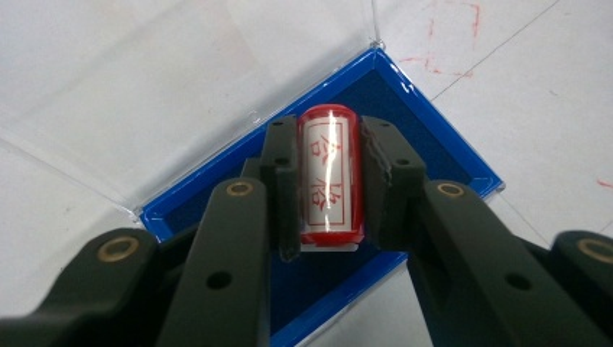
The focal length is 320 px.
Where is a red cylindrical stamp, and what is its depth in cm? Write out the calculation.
Pixel: (328, 123)
Edges: (328, 104), (332, 246)
Apparent size = sqrt((332 - 328)**2 + (246 - 104)**2) = 142 px
True size ~ 4.4 cm
Depth = focal length * true size / apparent size = 320 * 4.4 / 142 = 9.9 cm
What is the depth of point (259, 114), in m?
0.16
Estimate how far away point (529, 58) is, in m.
0.16
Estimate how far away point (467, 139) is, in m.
0.15
